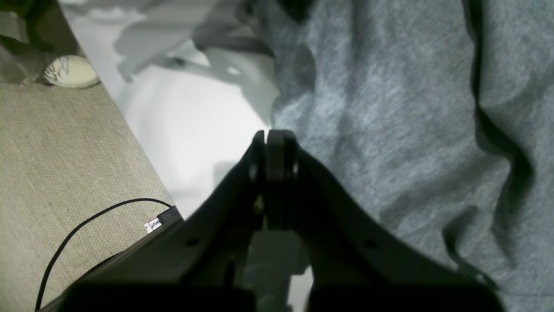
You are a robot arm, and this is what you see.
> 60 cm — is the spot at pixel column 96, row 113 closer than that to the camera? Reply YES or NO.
NO.
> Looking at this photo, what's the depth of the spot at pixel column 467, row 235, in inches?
6.3 in.
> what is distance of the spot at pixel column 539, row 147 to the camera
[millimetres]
148 mm.
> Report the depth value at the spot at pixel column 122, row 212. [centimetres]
89.5 cm.
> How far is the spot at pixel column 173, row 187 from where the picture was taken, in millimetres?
161 mm.
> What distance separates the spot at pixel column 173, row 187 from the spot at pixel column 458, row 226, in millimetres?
197 mm.
